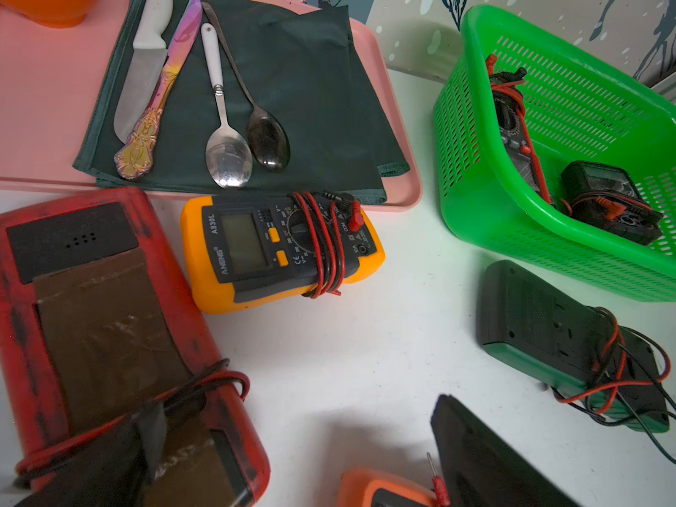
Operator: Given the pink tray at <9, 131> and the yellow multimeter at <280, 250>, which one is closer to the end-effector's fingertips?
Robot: yellow multimeter
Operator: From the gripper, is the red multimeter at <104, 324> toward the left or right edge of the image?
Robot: left
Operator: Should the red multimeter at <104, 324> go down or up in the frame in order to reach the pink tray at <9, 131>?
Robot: up
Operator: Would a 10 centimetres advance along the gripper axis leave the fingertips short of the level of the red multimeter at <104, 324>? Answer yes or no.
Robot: No.
